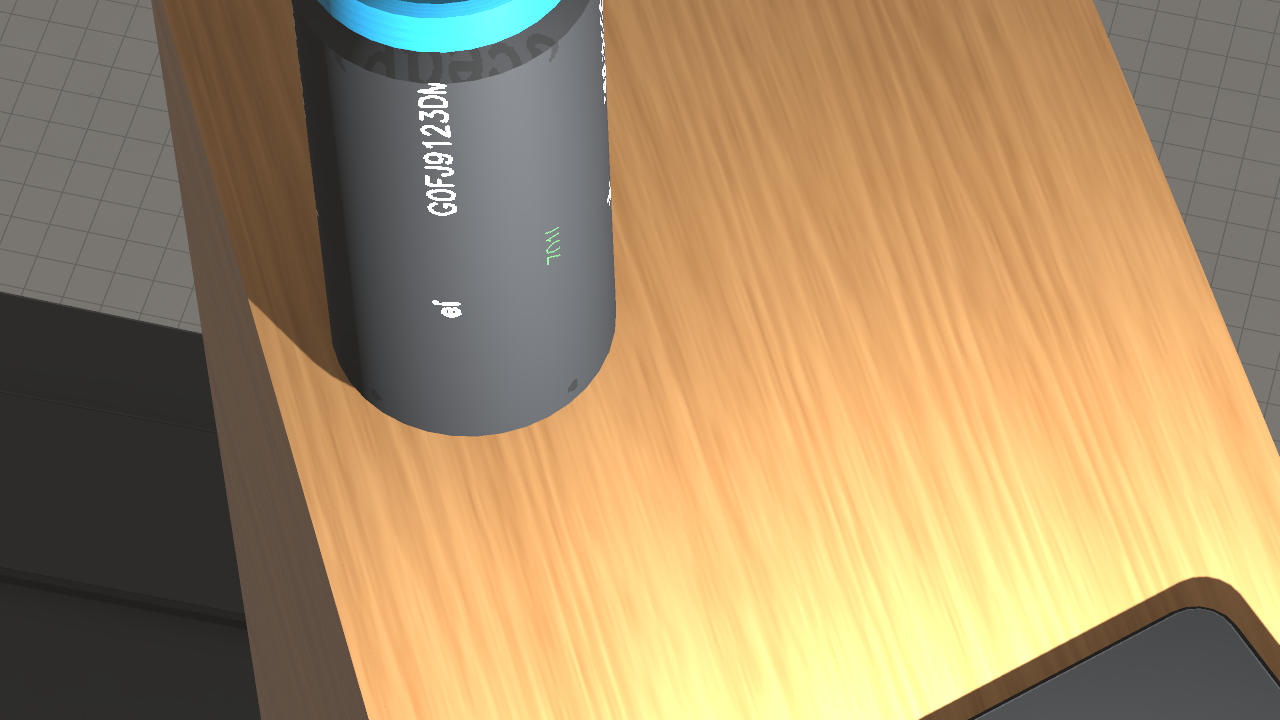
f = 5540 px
Which one's nearer, pixel [131, 450] or pixel [1003, 447]?
Answer: Pixel [1003, 447]
I'm checking: pixel [355, 576] further than 0.91 meters from the camera? Return a boolean.
Answer: True
For this image, determine the depth of pixel [1184, 549]. In meters, please.
Answer: 1.20 meters
